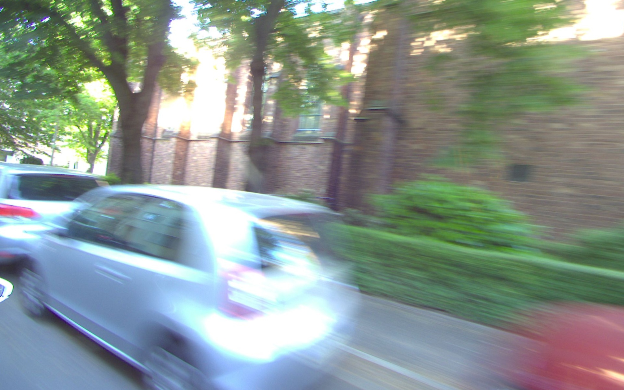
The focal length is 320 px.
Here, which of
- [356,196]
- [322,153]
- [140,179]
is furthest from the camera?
[322,153]

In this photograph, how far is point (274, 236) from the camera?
124 inches

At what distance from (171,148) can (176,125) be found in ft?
6.23

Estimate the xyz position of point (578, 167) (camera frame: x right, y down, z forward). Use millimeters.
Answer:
(8250, -1097, 9998)

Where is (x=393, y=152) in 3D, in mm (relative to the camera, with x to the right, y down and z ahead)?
(3222, -2000, 12994)

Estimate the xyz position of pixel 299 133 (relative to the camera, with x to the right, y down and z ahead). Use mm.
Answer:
(-933, -4579, 21620)

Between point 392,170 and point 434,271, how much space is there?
28.7 feet

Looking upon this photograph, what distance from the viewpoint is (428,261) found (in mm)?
4761

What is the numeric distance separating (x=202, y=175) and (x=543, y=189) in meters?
22.8

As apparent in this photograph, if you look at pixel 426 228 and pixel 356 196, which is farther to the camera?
pixel 356 196

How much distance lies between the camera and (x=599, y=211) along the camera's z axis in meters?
9.64

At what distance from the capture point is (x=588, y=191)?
985cm

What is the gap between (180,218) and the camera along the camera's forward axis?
2.22 metres

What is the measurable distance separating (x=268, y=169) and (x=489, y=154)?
17.0ft

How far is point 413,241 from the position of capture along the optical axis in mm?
4971

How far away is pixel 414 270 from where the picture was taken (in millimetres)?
4934

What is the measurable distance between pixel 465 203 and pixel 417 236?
3.21 feet

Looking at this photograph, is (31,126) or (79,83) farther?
(31,126)

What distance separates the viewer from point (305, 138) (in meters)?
21.1

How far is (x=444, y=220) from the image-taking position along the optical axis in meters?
5.49

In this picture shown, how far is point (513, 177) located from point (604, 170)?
91.7 inches

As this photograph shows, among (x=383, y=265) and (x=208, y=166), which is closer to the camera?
(x=383, y=265)

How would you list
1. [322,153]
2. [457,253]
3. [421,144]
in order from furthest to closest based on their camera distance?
[322,153] > [421,144] > [457,253]
